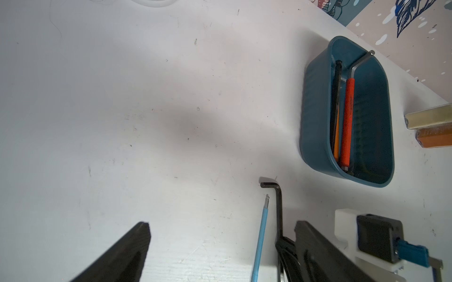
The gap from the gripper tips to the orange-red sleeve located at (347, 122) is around 13.2in.
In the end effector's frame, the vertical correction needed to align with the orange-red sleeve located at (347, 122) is 1.1in down.
